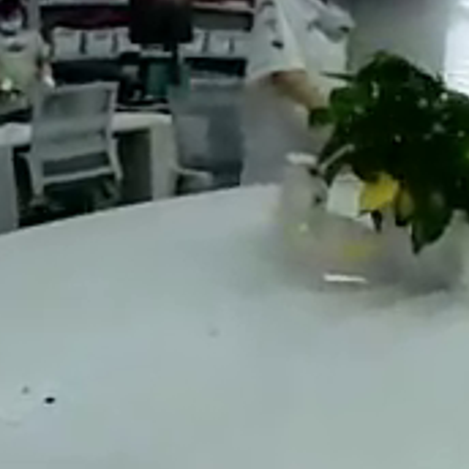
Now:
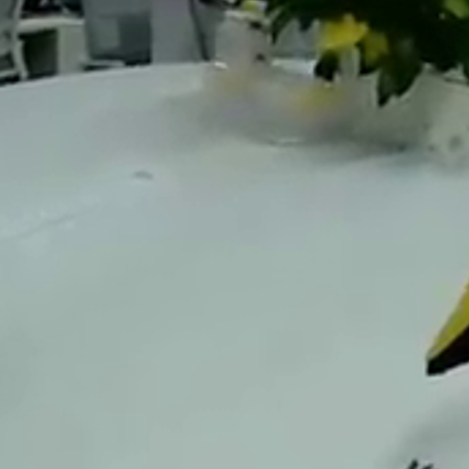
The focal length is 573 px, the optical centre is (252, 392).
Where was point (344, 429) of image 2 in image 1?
out of view
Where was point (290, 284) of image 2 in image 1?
[305, 441]
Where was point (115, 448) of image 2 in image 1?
out of view
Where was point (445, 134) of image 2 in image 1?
out of view
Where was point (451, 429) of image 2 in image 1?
out of view
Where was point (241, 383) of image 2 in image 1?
out of view
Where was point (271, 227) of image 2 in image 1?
[302, 386]
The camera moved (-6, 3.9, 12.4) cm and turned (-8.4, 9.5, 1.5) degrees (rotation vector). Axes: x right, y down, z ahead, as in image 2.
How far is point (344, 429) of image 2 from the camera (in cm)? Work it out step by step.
In image 1: out of view, so can't triangulate
Depth by eye: about 26.5 cm
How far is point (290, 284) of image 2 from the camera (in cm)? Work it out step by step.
In image 1: (305, 441)
Lens distortion: small
Corrected for the turn = (305, 441) rotated by (8.4, -9.5, -1.5) degrees = (210, 356)
Parallax in x = 210 - 290 = -80 px
Pixels from centre = 210 - 252 = -42 px
Depth = (focal length * move right - pixels from centre * move ahead) / parallax = (573 * (-6) - (-42) * 12.4) / (-80) = (-3438 - (-520.8)) / (-80) = -2917.2 / (-80) = 36.5 cm
